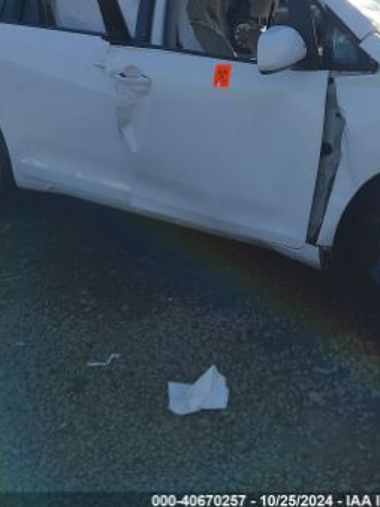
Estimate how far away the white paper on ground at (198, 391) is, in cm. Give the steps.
Endpoints: (167, 390), (229, 390)
True span ≈ 25.2 cm
Span in the image = 229 - 167 = 62 px
Focal length ≈ 740 px
Depth = focal length * true span / span in the image = 740 * 25.2 / 62 = 300.8 cm
